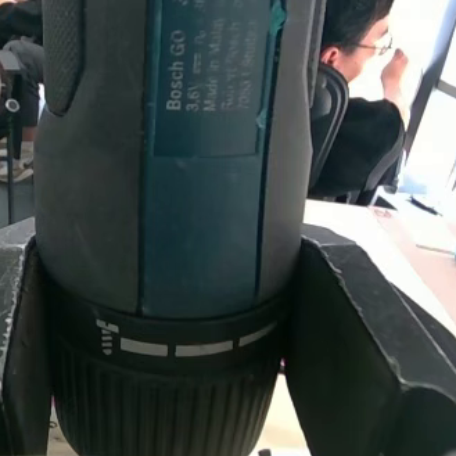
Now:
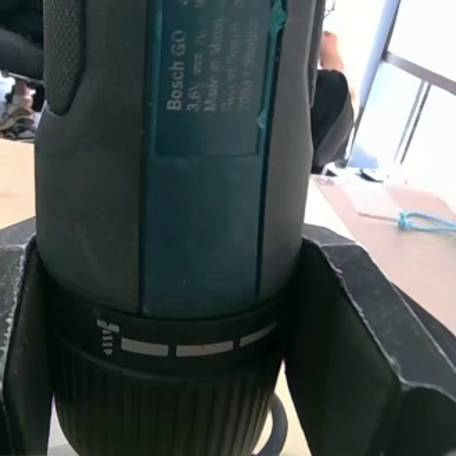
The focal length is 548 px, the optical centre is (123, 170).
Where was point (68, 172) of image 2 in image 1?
on the gripper
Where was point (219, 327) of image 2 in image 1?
on the gripper
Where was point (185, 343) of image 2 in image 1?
on the gripper
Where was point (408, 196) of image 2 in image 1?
out of view
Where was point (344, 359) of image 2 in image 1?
on the gripper
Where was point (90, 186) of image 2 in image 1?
on the gripper
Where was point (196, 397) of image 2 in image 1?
on the gripper
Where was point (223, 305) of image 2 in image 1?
on the gripper
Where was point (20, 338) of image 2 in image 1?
on the gripper
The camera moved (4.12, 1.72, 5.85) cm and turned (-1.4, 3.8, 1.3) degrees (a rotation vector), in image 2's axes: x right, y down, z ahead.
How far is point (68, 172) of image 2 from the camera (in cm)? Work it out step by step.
In image 1: it moves with the camera, so can't triangulate
Estimated depth ≈ 6.8 cm
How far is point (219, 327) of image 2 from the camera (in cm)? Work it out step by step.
In image 1: it moves with the camera, so can't triangulate
Estimated depth ≈ 7.0 cm
